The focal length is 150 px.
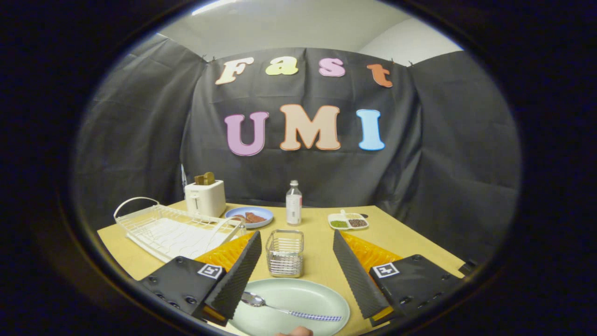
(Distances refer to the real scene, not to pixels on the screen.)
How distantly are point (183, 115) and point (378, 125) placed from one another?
1.419 meters

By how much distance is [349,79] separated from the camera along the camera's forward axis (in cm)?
84.5

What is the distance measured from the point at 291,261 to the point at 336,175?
723 millimetres

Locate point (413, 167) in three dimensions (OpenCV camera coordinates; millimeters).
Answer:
(749, -54, 827)

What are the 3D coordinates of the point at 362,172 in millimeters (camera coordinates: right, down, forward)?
(373, -13, 893)

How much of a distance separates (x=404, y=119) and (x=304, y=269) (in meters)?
1.099

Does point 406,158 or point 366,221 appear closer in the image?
point 366,221

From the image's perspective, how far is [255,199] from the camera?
0.949 m

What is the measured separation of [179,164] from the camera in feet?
2.901

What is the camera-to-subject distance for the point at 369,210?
768mm

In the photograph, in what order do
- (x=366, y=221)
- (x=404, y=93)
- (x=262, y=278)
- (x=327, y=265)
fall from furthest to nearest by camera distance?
(x=404, y=93) → (x=366, y=221) → (x=327, y=265) → (x=262, y=278)

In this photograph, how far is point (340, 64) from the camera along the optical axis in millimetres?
828

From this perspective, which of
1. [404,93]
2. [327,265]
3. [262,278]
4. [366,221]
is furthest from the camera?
[404,93]

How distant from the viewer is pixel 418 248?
0.303m

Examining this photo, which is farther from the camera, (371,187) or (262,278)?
(371,187)

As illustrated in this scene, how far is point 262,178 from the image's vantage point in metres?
0.934

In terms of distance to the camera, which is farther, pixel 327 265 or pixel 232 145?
pixel 232 145

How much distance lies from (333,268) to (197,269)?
13.35 inches

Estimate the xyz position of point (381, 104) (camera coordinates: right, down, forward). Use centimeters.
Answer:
(55.2, -55.1, 84.7)

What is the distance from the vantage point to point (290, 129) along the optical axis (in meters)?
0.892

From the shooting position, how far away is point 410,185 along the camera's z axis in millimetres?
850

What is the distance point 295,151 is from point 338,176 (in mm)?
316

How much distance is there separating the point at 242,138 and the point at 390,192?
3.388 ft
